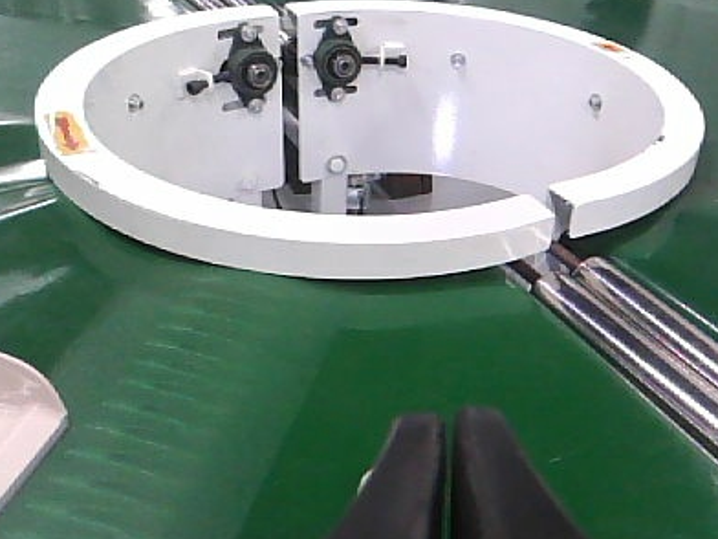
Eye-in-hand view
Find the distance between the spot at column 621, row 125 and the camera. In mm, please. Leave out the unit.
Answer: 989
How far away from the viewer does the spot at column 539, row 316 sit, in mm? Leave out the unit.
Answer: 643
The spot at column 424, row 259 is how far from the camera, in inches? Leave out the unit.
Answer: 26.0
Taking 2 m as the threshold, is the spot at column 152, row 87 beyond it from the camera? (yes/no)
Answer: no
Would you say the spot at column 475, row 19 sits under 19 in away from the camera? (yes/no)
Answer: no
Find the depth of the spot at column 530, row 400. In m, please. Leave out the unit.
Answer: 0.565
